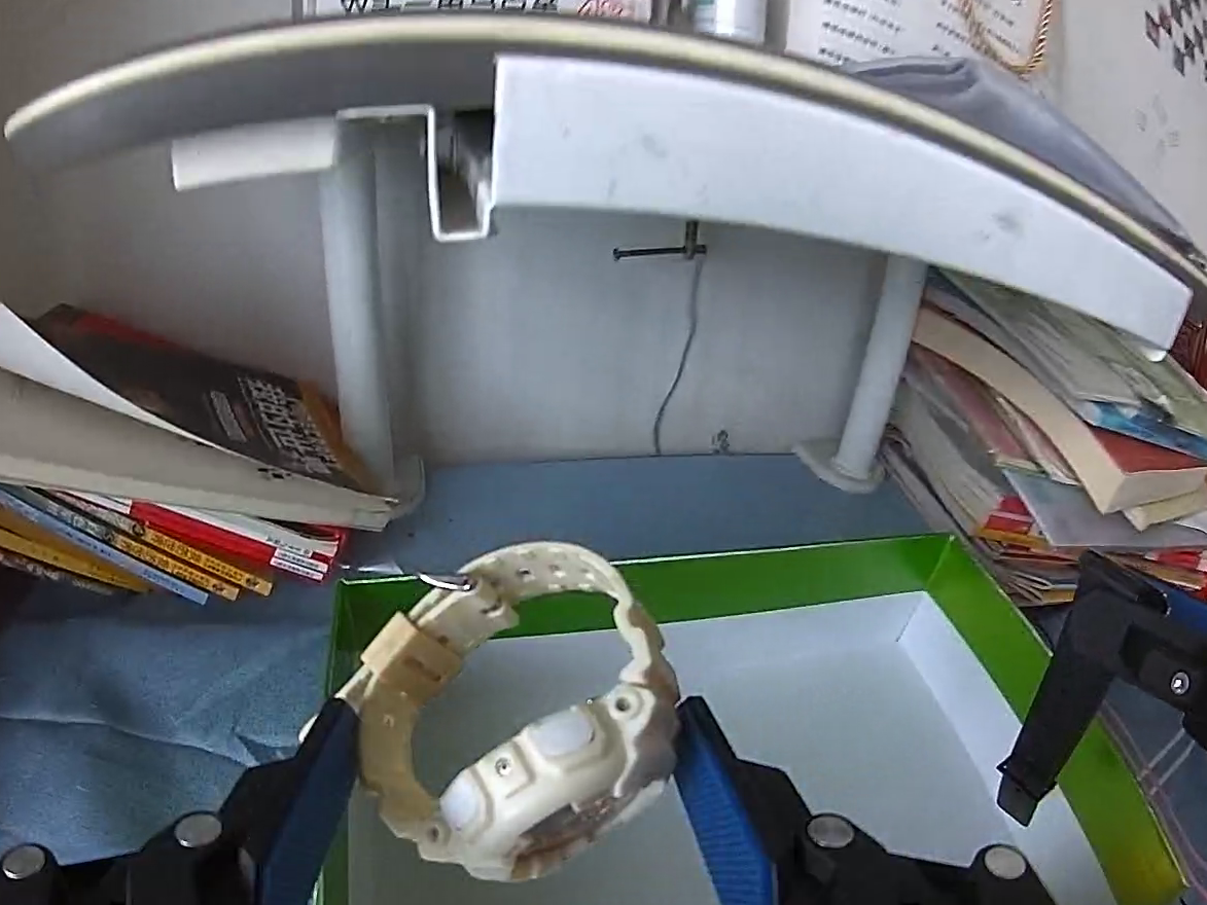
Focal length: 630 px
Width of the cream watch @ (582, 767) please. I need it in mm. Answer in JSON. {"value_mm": 59}
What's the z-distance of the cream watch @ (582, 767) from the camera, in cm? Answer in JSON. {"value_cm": 8.8}
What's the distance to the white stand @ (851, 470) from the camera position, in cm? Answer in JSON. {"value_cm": 42.0}
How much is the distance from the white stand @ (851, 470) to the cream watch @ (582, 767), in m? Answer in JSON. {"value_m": 0.420}
